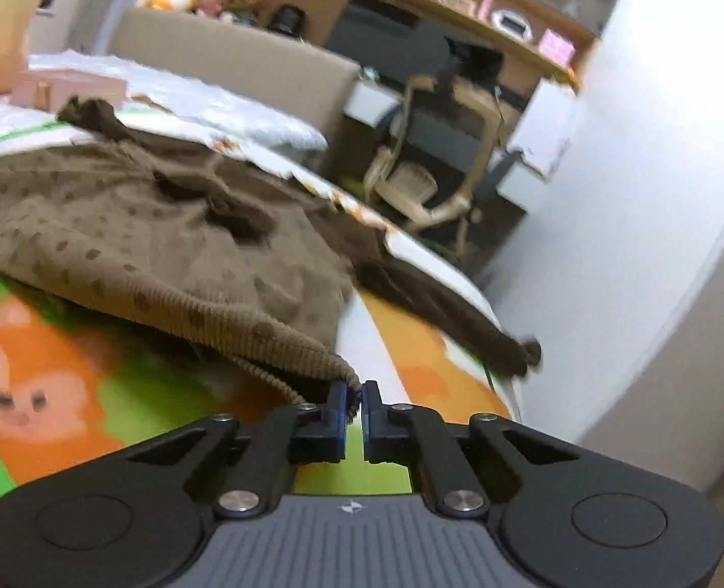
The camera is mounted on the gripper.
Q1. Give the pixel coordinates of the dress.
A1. 153,240

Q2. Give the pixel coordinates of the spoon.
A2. I don't see any spoon in this image.

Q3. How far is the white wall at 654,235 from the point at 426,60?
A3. 58.6 inches

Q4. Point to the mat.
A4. 66,378

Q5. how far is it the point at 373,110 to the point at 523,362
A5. 54.5 inches

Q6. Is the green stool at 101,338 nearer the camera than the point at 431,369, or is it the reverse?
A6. I don't see the green stool anywhere in the frame.

